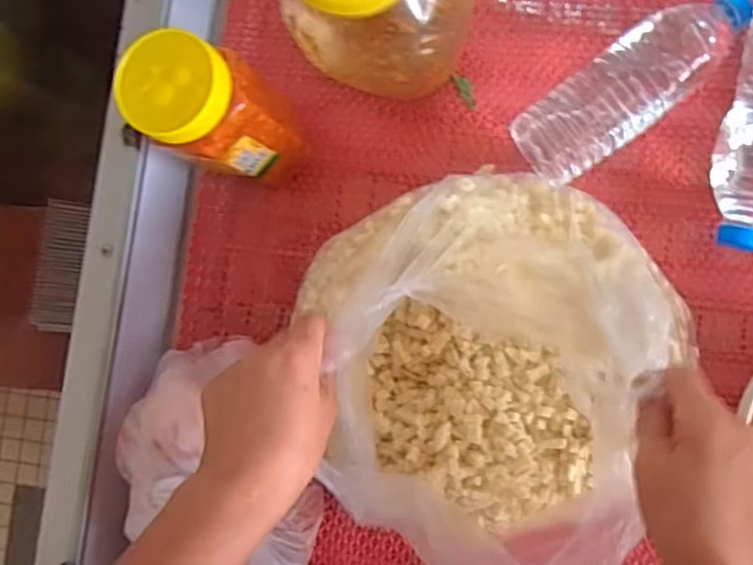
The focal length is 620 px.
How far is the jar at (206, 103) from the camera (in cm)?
45.9
